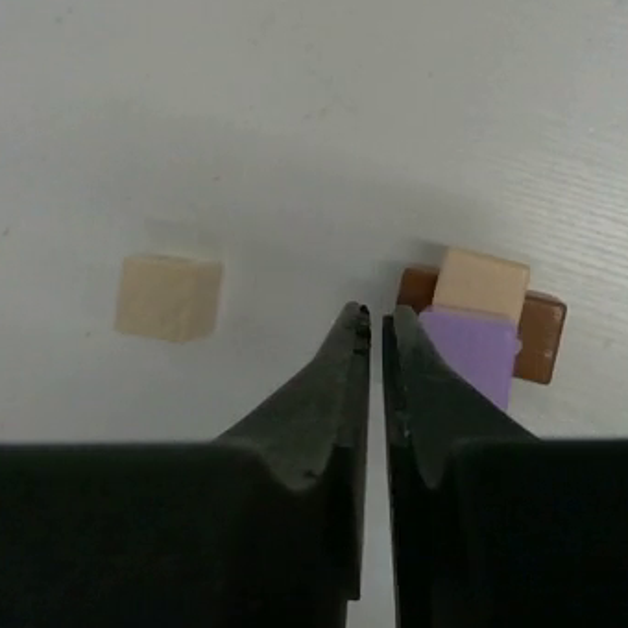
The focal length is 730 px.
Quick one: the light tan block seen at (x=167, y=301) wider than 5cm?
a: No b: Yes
a
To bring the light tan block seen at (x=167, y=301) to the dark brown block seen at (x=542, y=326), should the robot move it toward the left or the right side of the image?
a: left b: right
b
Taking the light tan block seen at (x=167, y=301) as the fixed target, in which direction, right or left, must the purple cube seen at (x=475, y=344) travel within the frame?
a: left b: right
a
